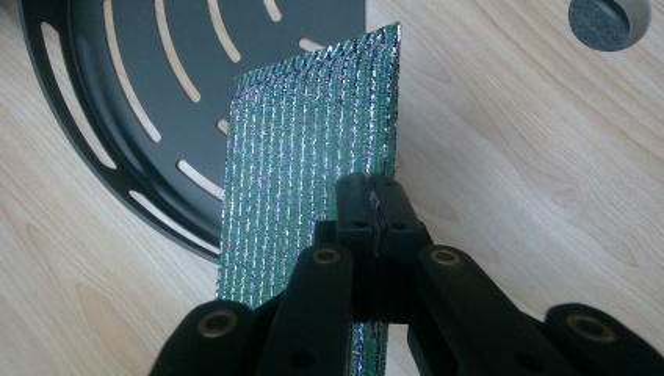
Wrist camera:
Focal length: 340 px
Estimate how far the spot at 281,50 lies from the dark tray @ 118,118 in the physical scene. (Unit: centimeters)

12.7cm

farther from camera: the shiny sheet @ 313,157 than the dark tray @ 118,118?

nope

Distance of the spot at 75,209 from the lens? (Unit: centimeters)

24.5cm

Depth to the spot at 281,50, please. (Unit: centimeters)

23.8cm

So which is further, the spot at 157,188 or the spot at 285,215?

the spot at 157,188

